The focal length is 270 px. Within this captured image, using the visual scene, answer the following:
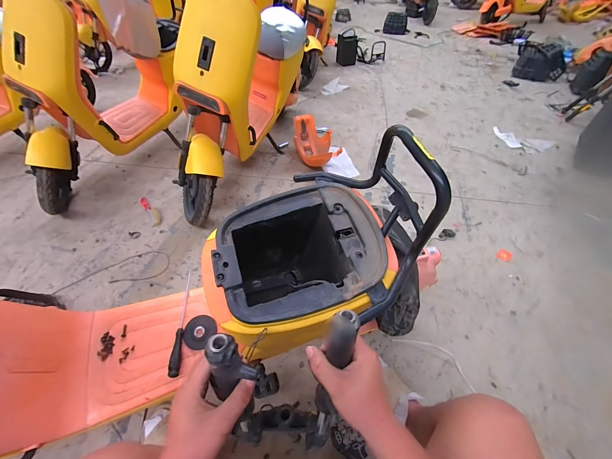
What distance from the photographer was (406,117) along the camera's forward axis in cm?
228.0

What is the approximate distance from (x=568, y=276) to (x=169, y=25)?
2.644 metres

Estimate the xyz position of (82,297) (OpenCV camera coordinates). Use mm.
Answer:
(-888, 271, 1069)

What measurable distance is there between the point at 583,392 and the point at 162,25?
2775 millimetres

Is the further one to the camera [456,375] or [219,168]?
[219,168]

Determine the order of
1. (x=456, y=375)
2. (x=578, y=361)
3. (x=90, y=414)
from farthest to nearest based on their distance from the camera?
(x=578, y=361) > (x=456, y=375) > (x=90, y=414)

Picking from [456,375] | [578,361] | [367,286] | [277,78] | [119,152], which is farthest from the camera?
[277,78]

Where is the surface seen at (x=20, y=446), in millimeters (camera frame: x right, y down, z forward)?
(-549, 417, 516)

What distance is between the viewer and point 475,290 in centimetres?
117.6

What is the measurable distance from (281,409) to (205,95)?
1.075 metres

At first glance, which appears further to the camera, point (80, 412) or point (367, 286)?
point (80, 412)

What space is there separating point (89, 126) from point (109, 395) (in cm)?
122.2

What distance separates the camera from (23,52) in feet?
3.454

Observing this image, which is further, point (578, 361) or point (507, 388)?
point (578, 361)

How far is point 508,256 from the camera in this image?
4.299 ft

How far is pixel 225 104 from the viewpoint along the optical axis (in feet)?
3.537

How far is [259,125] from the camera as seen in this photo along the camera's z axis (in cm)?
167.1

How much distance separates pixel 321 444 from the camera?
49.1 centimetres

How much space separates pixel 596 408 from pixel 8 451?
5.311ft

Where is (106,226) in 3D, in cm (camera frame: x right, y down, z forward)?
(-99.0, -1.6, 133.0)

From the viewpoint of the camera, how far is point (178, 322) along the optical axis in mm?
730

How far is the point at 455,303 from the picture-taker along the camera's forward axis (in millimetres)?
1115

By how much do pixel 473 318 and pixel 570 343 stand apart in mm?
411
